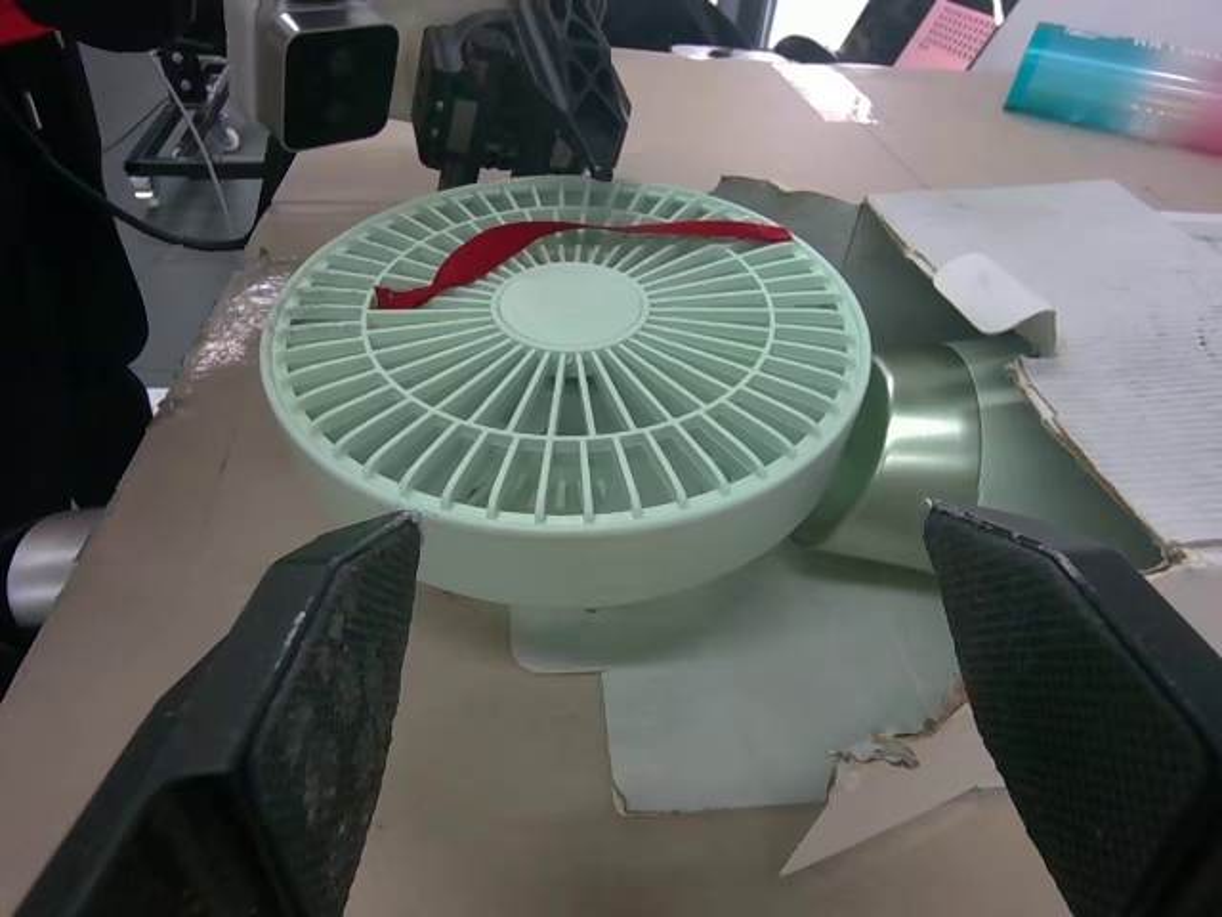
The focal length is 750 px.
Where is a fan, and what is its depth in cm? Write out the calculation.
Pixel: (608, 419)
Opposite edges: (268, 392), (863, 392)
Size in the image = 863 − 268 = 595 px
Real size ≈ 12.3 cm
Depth = focal length × real size / size in the image = 750 × 12.3 / 595 = 15.5 cm
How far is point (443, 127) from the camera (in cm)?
24.2
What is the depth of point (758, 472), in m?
0.140
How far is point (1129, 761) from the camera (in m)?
0.062
